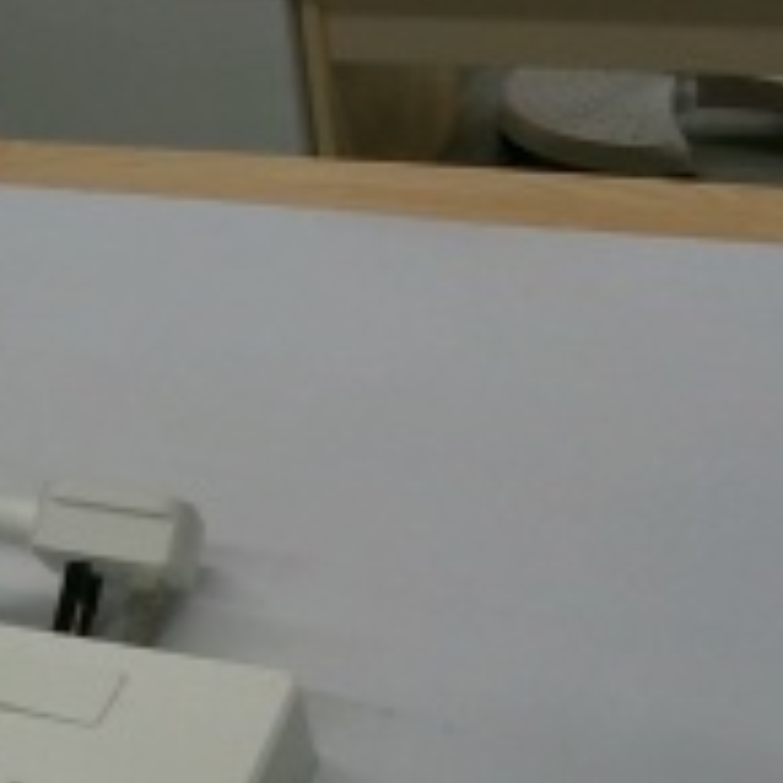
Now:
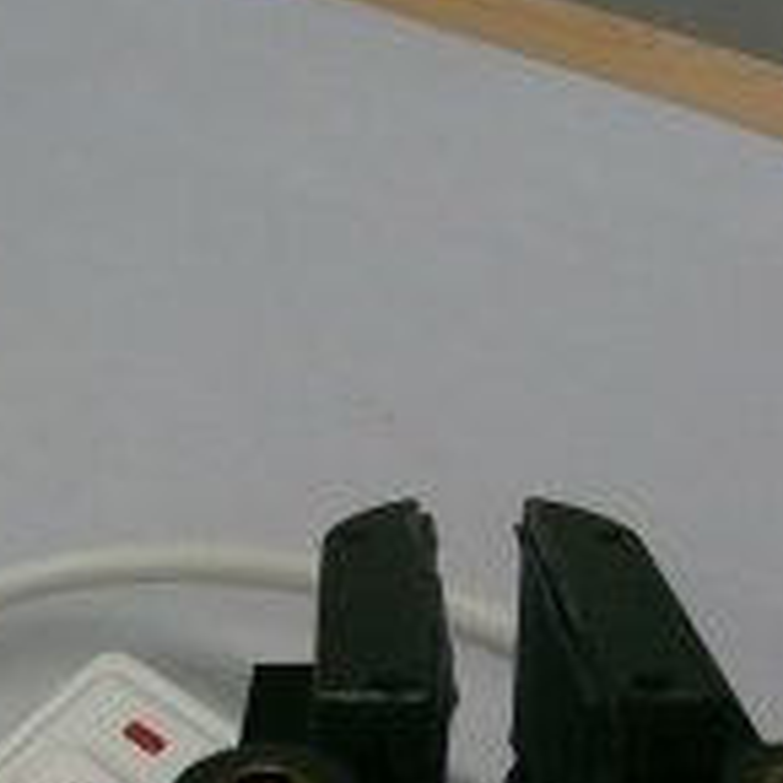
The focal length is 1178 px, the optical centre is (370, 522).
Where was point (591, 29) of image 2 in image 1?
out of view
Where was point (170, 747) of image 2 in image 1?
out of view
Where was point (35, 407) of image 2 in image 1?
out of view
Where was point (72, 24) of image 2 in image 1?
out of view
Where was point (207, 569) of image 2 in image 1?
out of view
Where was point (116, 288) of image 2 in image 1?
out of view
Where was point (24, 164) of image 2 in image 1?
out of view
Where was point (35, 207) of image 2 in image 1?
out of view
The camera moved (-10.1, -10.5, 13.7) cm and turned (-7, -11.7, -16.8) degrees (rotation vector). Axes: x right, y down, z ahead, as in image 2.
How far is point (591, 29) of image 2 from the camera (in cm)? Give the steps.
Match in image 1: out of view, so can't triangulate
Depth by eye ≈ 45.4 cm
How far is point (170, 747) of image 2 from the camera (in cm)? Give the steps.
Match in image 1: out of view, so can't triangulate
Depth by eye ≈ 16.6 cm
